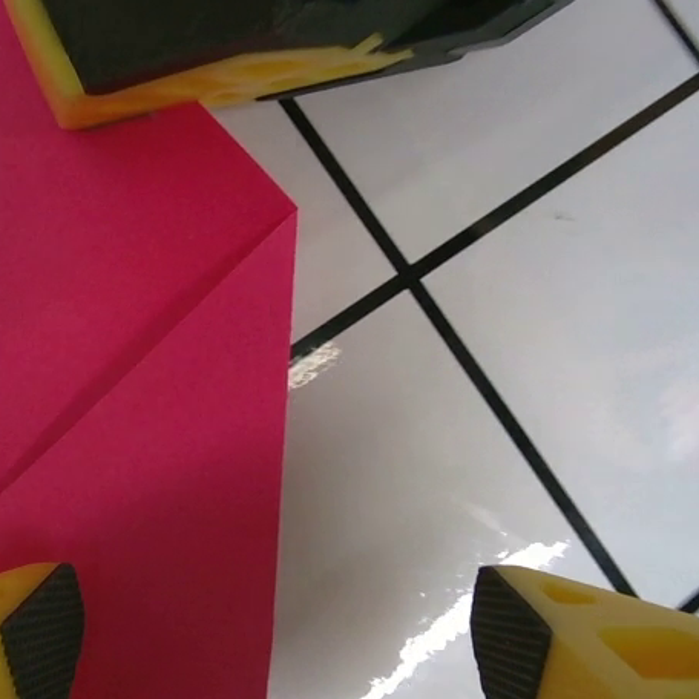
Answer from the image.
Move the end effector until it points at the paper seen at 34,364 — how far in each direction, sideways and vertical in centimetres? Answer: Left: 5.0 cm, then up: 1.8 cm.
Forward distance along the approach axis, fingertips to the paper seen at 34,364 in centimetres? Answer: About 4.4 cm.
